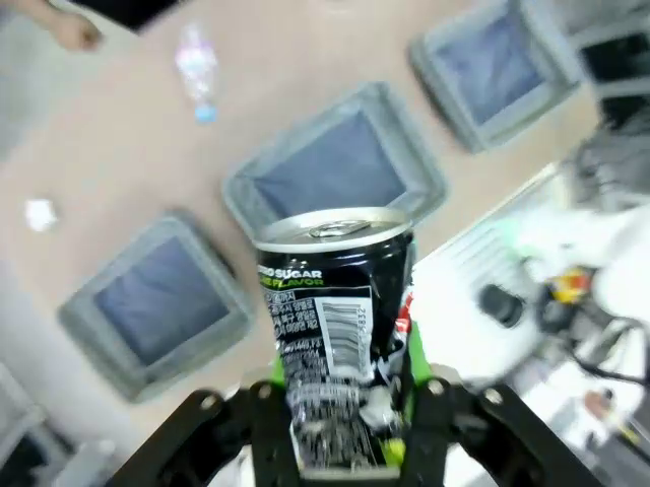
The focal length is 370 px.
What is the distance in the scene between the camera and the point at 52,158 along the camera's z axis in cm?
49.0

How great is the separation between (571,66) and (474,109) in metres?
0.228

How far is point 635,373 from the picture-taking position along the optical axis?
944mm

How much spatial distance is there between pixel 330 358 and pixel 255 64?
1.768 feet

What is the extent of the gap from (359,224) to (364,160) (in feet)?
1.614

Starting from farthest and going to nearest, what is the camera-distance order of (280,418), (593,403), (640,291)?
(593,403) → (640,291) → (280,418)

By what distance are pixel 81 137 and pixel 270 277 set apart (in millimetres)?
586

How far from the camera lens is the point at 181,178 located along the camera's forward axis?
542mm

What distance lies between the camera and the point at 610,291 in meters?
0.524

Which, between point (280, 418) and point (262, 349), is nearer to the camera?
point (280, 418)

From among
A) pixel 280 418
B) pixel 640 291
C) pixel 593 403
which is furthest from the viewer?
pixel 593 403

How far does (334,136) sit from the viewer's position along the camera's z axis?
1.851ft

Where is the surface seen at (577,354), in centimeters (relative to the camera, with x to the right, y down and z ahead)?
(70.8, 30.1, 85.2)

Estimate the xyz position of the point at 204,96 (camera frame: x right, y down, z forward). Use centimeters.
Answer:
(-19.1, -23.5, 51.6)

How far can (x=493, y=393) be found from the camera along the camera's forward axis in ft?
0.328

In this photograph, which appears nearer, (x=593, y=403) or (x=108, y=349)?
(x=108, y=349)

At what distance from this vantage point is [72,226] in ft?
1.716

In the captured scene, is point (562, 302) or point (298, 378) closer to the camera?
point (298, 378)

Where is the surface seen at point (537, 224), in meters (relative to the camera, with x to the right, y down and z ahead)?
(0.488, -0.057, 0.765)

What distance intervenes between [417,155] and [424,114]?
0.087m

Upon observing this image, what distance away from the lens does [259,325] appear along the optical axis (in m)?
0.622

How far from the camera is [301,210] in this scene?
1.899ft

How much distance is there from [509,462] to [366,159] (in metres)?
0.539
